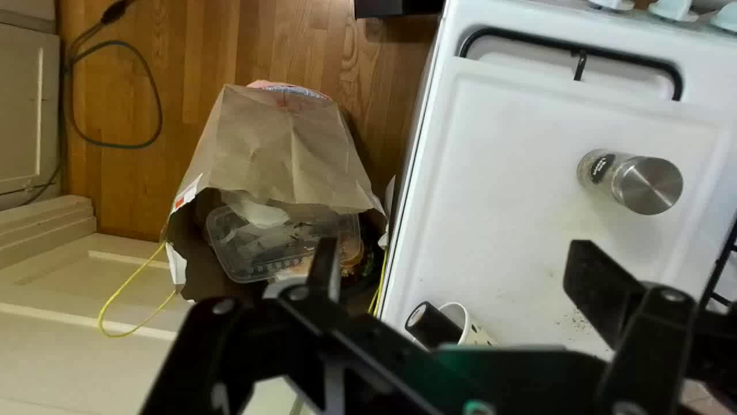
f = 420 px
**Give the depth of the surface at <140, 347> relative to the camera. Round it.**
39 in

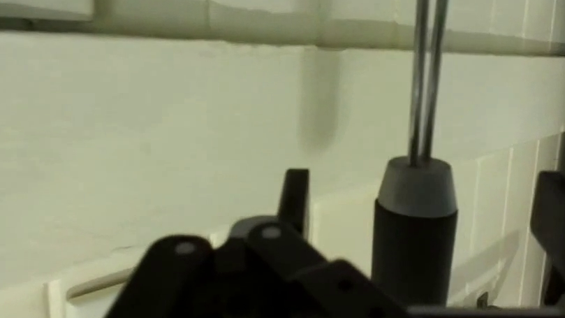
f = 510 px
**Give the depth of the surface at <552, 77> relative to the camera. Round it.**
23 in

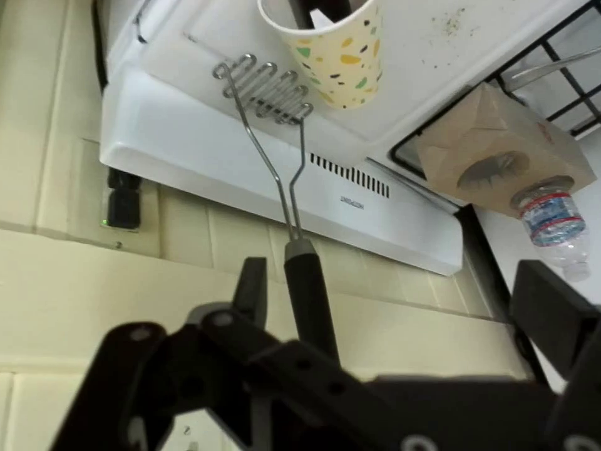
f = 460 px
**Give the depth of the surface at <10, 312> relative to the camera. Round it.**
12 in

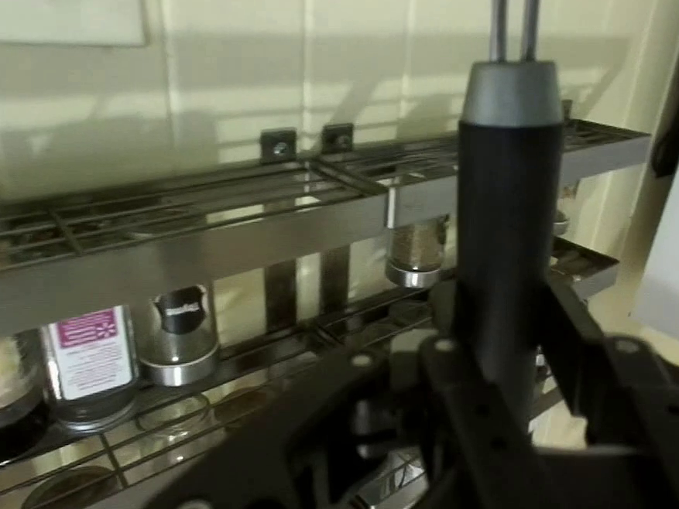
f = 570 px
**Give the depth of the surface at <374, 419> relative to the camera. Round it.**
5 in

